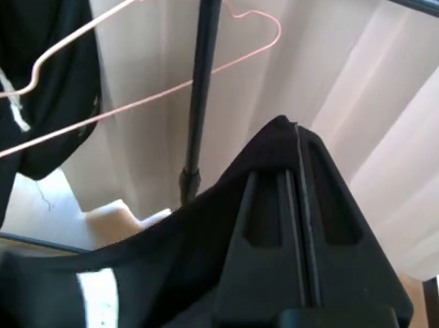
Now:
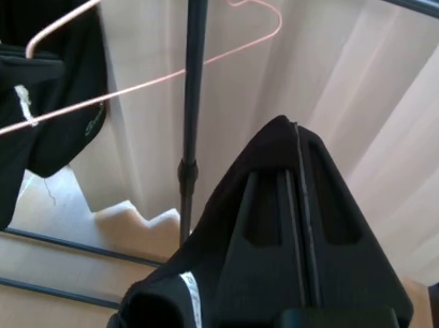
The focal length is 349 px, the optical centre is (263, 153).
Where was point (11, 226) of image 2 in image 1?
[0, 231]
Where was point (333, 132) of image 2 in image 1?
[335, 136]
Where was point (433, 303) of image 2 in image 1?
[427, 299]
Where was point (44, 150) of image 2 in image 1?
[36, 152]
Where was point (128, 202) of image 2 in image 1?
[120, 201]
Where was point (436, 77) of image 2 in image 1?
out of view
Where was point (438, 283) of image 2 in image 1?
[433, 278]
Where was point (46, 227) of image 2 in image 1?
[35, 229]
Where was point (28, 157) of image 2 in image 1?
[19, 160]
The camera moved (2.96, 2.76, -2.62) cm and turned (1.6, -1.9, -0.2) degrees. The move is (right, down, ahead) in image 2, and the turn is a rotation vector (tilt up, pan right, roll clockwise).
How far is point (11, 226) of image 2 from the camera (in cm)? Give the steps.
Match in image 1: (0, 231)
Lens distortion: too large to triangulate
Estimated depth ≈ 125.1 cm
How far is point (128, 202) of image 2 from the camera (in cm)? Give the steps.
Match in image 1: (120, 201)
Lens distortion: small
Without the rotation = (120, 201) rotated by (-1.6, 1.9, 0.2) degrees = (133, 210)
Disparity in y = 210 − 202 = 8 px, too small to triangulate
Estimated depth ≈ 140.6 cm
